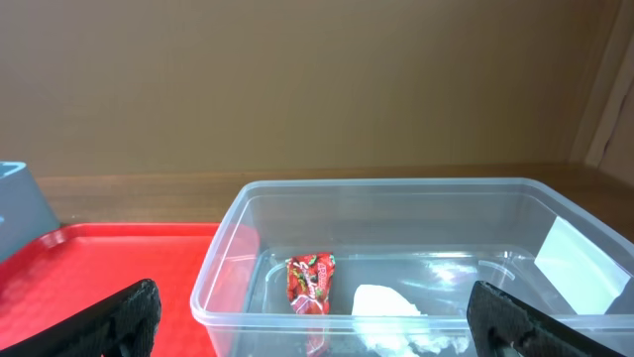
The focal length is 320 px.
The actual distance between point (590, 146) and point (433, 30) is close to 36 cm.
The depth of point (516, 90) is 56 cm.
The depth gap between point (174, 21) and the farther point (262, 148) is 10 cm.
